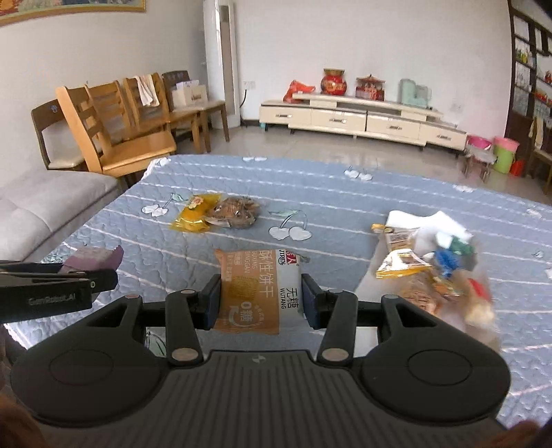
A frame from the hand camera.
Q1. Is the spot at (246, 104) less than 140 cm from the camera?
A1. no

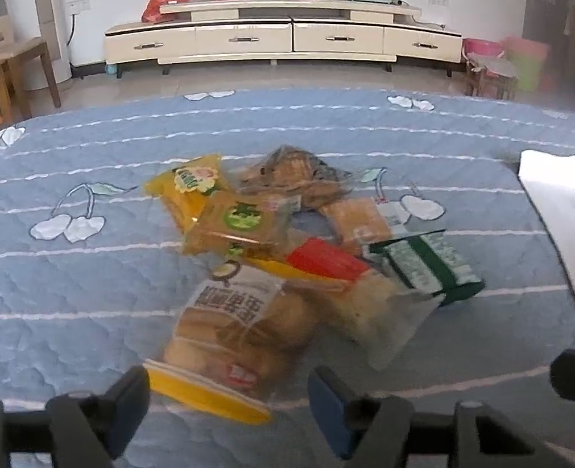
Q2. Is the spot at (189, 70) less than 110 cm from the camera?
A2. no

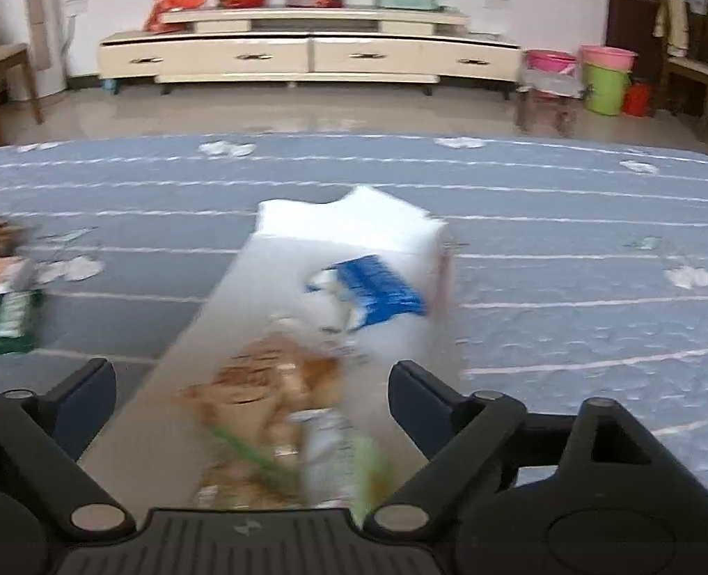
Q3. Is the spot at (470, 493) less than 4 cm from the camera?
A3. no

